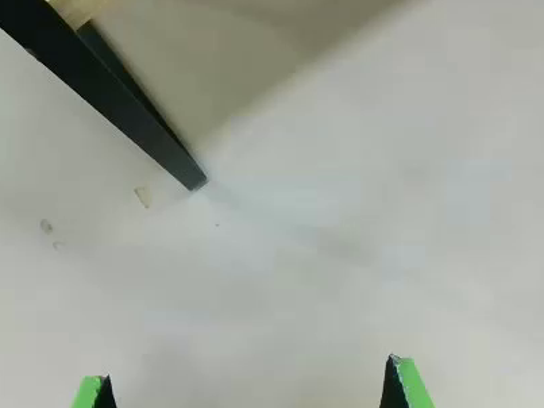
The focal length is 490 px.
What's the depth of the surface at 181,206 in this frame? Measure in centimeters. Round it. 25 cm
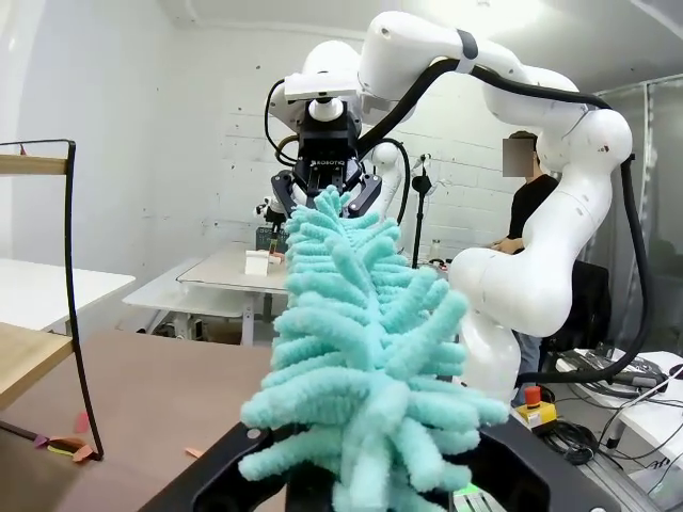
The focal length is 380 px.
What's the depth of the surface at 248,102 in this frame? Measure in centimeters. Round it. 293 cm
